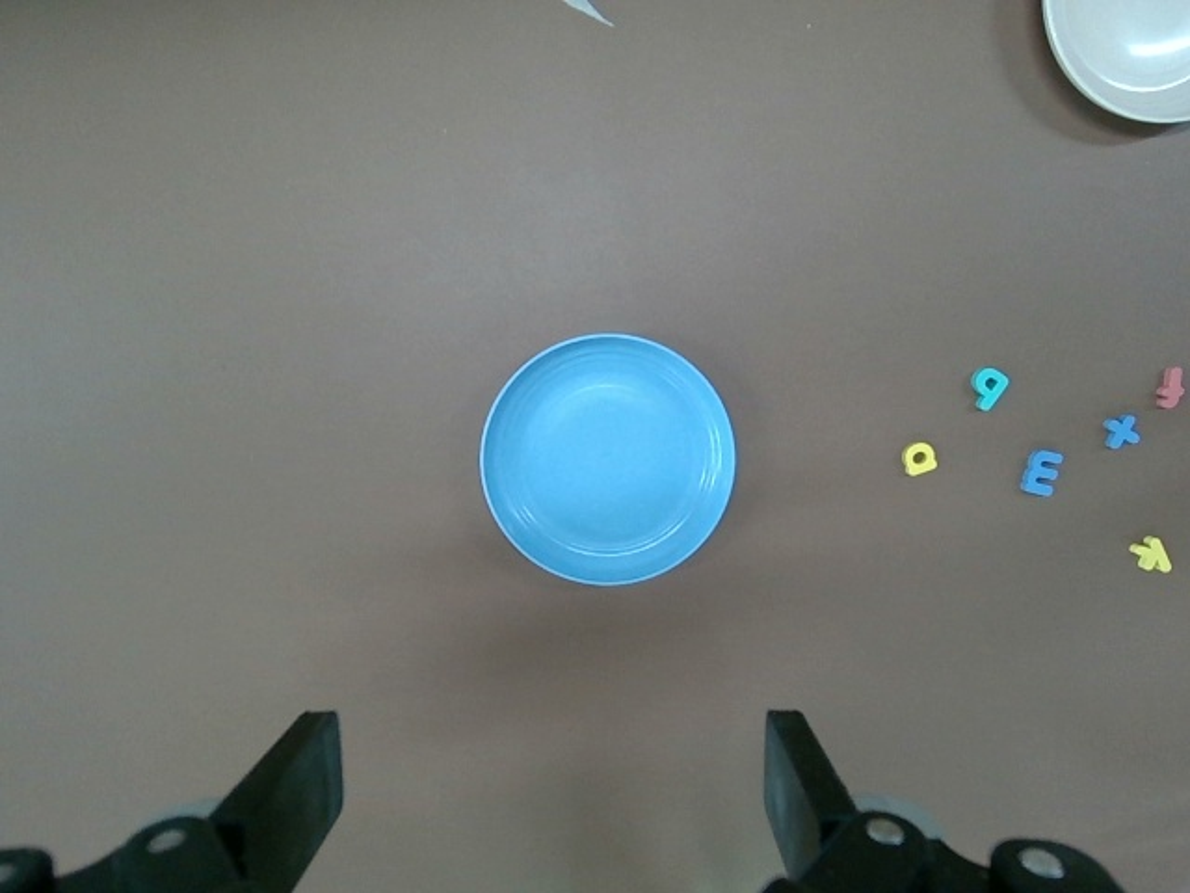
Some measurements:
<question>Width across the bare blue plate, please. Use inches. Digits only.</question>
<answer>7.7</answer>
<question>Could you estimate how far the bare blue plate is from the camera (inches)? Digits only.</question>
<answer>22.6</answer>
